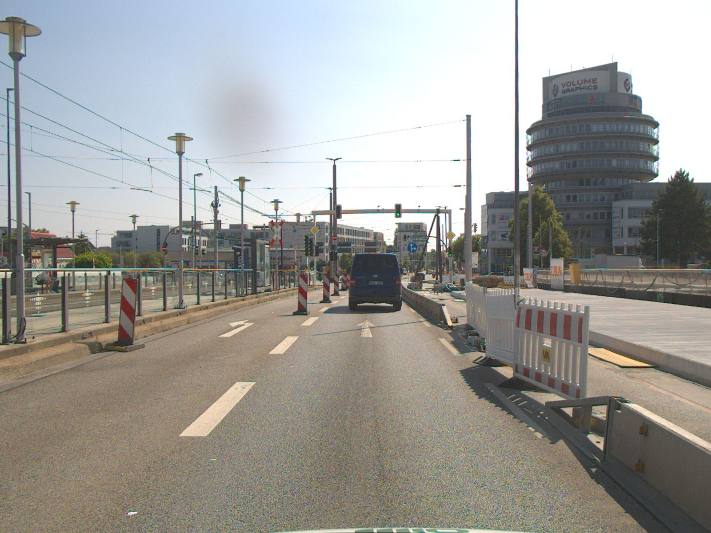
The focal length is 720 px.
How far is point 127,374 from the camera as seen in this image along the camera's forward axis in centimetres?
999

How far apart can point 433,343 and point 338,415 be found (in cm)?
717

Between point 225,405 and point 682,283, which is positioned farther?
point 682,283

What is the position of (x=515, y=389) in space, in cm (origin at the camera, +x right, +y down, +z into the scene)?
(198, 145, 885)

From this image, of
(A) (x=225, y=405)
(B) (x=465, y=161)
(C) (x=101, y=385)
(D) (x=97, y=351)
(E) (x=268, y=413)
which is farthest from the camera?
(B) (x=465, y=161)

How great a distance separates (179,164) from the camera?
63.8 ft

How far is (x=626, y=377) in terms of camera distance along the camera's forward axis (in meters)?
9.94

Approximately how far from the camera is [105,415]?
23.9 feet

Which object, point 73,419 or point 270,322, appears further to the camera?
point 270,322

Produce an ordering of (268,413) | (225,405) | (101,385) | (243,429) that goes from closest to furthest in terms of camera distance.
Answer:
1. (243,429)
2. (268,413)
3. (225,405)
4. (101,385)

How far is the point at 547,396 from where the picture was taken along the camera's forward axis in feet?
27.8

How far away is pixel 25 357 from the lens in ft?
33.3

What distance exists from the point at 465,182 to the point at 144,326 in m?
28.5

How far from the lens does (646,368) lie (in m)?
11.4

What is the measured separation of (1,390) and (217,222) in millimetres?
68995

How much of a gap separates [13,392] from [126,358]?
393 cm

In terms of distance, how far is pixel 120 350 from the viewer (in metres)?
12.4

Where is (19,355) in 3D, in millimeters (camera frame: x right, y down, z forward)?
(-4691, 1181, 10149)

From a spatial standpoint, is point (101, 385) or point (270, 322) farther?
point (270, 322)

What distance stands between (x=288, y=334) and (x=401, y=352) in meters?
3.93

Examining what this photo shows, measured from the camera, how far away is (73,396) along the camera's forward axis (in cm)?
845

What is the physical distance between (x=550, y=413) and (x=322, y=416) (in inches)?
92.0

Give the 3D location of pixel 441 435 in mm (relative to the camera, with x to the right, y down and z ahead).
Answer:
(771, 1451, 6432)
